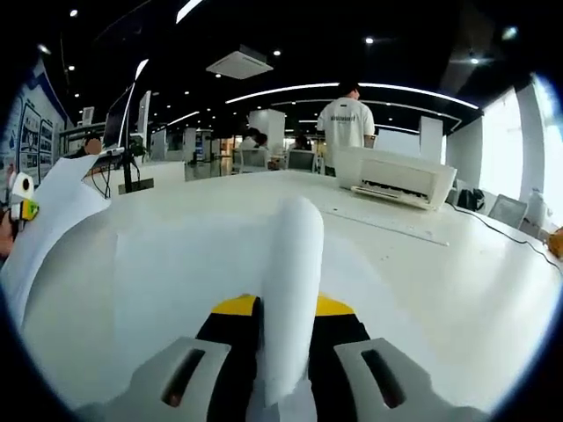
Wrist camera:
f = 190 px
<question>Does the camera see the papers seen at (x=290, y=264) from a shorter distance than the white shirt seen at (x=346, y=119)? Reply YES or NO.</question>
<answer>YES.</answer>
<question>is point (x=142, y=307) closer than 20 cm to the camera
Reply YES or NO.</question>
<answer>YES.</answer>
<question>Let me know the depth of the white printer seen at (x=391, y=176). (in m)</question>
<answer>~0.521 m.</answer>
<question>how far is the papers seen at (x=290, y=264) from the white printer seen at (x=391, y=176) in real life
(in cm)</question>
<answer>~58.1 cm.</answer>
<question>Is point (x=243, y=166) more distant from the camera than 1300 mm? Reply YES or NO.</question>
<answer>YES.</answer>
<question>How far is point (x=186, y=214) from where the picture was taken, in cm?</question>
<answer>~29.1 cm.</answer>
